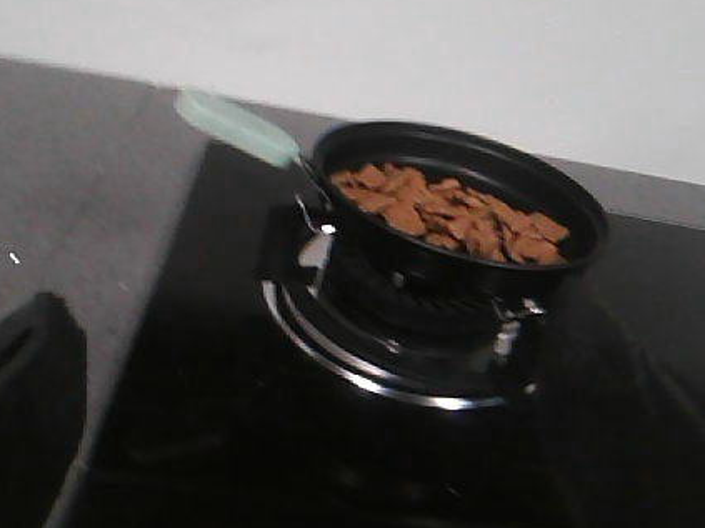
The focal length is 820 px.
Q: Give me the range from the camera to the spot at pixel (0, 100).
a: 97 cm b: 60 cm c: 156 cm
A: b
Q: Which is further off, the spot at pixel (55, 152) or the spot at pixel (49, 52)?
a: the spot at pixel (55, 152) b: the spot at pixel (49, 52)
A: b
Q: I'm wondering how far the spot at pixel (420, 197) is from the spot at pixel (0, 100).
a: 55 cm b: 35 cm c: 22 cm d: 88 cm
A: b
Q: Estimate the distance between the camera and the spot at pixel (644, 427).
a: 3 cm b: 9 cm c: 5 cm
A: b
